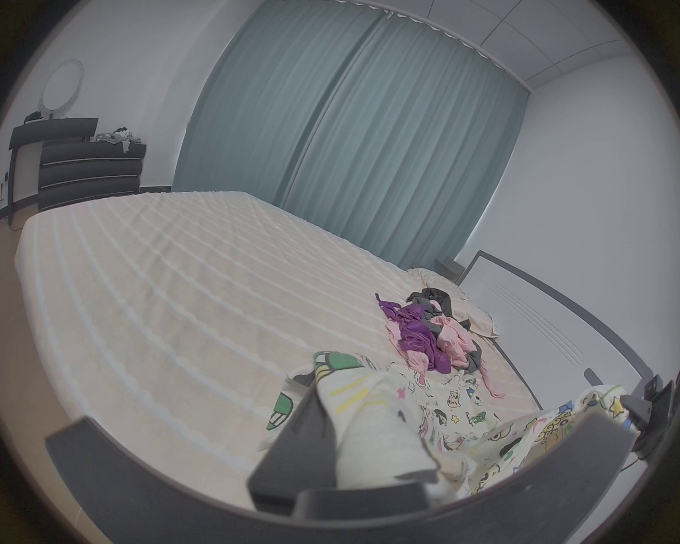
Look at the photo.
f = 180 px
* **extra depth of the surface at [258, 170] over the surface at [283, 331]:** 3.8 feet.
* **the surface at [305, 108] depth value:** 4.2 feet.
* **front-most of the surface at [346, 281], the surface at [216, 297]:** The surface at [216, 297].
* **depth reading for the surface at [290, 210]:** 5.3 feet.
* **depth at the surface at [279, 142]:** 4.6 feet.
